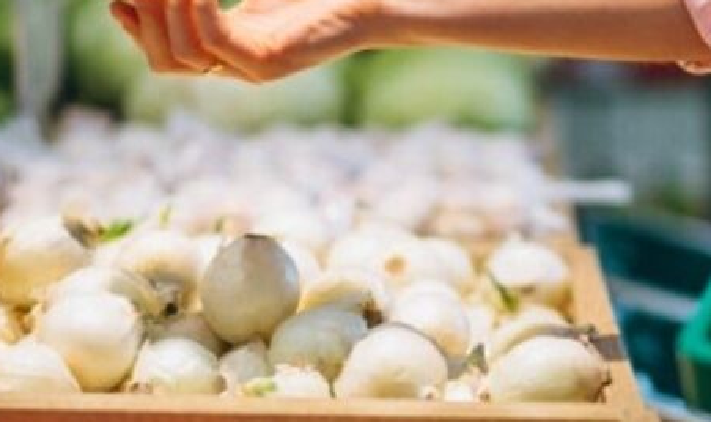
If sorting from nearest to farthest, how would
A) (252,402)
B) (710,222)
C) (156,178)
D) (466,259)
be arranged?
1. (252,402)
2. (466,259)
3. (156,178)
4. (710,222)

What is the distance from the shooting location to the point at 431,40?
2.10 m

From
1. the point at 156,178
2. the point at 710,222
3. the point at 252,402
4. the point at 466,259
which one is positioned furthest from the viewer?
the point at 710,222

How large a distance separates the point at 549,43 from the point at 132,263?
1.61ft

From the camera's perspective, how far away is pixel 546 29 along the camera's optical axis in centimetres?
209

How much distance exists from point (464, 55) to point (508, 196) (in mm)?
1295

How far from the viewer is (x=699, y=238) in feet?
13.6

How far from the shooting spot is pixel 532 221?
295cm

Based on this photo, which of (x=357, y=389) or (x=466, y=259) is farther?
(x=466, y=259)

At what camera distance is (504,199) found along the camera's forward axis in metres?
3.01

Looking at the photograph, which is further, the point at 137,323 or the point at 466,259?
the point at 466,259

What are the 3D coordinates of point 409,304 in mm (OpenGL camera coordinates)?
(55, -95, -2183)

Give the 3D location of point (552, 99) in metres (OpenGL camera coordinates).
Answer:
(0.56, 0.31, -6.07)

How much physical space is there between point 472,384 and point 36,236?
20.2 inches

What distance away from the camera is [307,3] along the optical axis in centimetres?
208

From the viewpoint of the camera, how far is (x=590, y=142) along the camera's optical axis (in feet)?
20.2

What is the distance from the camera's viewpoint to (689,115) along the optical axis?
6.14 m

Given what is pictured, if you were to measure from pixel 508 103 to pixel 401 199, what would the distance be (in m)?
1.25

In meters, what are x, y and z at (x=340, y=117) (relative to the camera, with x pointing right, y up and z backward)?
(-0.03, 0.18, -4.20)

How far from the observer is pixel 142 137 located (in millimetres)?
3574

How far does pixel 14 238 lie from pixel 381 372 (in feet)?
1.64

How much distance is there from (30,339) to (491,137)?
6.19ft
